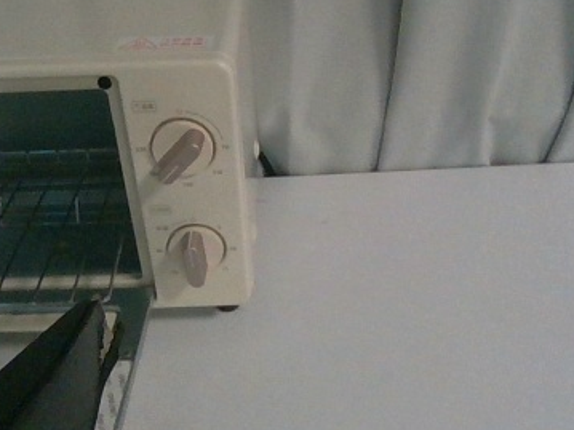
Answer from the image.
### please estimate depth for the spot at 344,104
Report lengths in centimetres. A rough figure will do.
57

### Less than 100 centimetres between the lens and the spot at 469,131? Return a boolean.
True

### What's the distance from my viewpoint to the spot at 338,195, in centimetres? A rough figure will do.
59

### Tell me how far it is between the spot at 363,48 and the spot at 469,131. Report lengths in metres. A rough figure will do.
0.13

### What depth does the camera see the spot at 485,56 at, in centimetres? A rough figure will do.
53

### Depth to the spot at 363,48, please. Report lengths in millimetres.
542

